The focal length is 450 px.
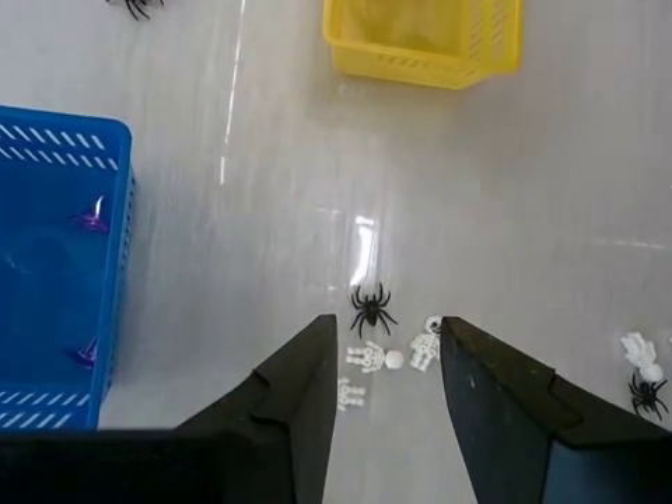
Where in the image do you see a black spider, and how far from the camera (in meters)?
(371, 304), 0.285 meters

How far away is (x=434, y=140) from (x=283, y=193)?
10.7 centimetres

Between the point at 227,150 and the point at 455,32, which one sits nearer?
the point at 227,150

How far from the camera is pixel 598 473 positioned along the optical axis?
49mm

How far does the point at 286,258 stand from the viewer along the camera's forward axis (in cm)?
28.2

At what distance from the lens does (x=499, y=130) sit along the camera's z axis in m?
0.31

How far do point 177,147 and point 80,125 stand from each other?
65mm

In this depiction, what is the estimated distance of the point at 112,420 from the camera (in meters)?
0.26

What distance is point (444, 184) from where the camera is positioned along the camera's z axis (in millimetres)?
301

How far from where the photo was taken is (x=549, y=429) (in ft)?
0.19

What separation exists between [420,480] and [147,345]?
18.7cm

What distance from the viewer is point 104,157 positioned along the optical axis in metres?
0.25

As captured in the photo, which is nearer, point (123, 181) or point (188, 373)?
point (123, 181)

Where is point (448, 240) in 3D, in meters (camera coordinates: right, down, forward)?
(0.075, -0.008, 0.298)

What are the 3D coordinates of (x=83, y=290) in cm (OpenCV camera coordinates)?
(-14.4, 2.2, 26.2)

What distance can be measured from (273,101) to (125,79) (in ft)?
0.29

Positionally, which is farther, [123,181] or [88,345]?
[88,345]

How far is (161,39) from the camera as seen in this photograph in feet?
0.93
